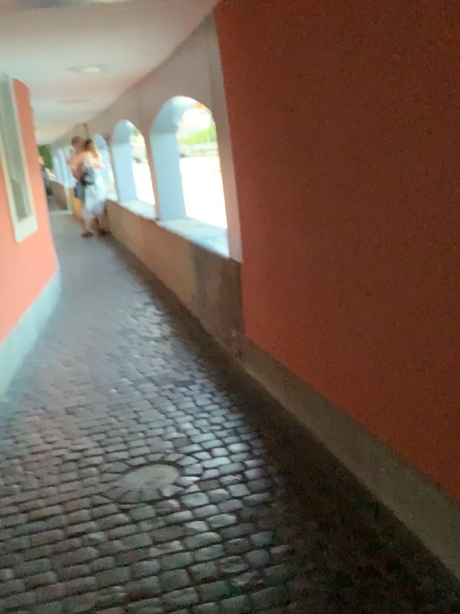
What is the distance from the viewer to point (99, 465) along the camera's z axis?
3.24 m

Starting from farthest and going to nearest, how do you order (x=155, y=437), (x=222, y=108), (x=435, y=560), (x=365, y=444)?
(x=222, y=108) → (x=155, y=437) → (x=365, y=444) → (x=435, y=560)

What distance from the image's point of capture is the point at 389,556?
2.36 metres

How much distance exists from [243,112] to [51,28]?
1.21 meters

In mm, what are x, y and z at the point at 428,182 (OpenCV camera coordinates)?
(549, -344, 2075)

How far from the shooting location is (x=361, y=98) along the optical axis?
7.83ft

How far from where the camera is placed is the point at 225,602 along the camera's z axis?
2.21 metres

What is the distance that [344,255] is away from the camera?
2.72 meters

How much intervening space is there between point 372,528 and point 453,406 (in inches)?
25.0

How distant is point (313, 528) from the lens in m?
2.57

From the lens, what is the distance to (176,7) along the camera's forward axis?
376cm

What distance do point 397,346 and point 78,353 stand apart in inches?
116

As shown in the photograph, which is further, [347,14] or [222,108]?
[222,108]

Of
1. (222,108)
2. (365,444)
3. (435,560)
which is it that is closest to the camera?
(435,560)

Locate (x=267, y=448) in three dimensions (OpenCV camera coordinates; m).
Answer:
(0.16, 0.61, 3.24)

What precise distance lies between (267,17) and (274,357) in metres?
1.59

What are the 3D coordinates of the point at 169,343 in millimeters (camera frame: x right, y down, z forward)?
(-400, 241, 4975)

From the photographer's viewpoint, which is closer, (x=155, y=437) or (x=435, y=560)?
(x=435, y=560)

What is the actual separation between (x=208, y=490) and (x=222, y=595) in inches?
27.0

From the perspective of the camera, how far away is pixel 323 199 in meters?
2.82

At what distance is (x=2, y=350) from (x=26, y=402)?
0.83 m

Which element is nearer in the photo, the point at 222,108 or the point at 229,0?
the point at 229,0

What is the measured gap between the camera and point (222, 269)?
4.51 metres
